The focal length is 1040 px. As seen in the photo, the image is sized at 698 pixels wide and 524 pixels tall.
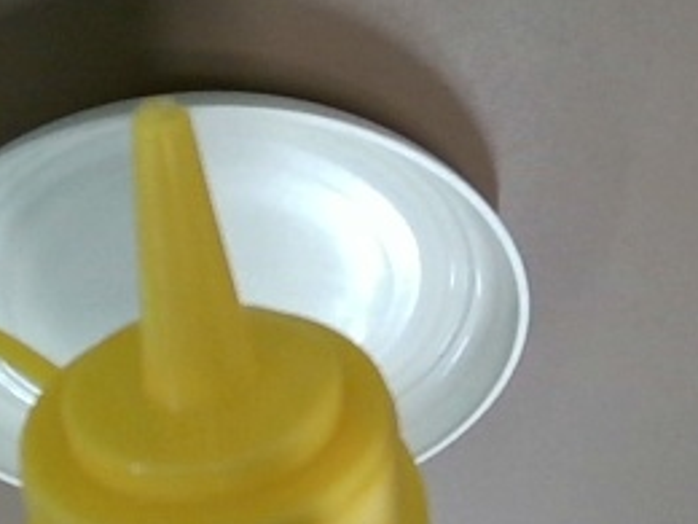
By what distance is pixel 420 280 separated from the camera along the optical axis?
1.116 ft

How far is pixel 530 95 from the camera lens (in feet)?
0.978

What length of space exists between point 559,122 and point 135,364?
22.7cm

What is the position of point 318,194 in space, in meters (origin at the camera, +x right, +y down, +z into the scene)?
(-0.009, -0.020, 0.308)

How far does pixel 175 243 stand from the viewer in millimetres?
98

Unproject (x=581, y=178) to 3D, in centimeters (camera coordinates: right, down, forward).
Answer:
(7.2, -2.6, 32.4)

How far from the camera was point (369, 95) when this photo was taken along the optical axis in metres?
0.291

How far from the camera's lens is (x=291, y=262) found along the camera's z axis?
33.0 cm

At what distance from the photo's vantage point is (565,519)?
0.486 metres

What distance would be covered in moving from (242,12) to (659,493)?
318mm

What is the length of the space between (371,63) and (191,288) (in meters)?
0.195

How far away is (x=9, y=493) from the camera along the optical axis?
0.420m

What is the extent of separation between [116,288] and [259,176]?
0.216 feet

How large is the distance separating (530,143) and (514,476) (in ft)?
0.629

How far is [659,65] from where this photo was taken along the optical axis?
0.295 meters

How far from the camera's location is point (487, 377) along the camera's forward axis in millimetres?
356

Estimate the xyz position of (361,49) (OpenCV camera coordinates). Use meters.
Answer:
(0.003, -0.057, 0.279)

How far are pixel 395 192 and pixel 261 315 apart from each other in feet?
0.662
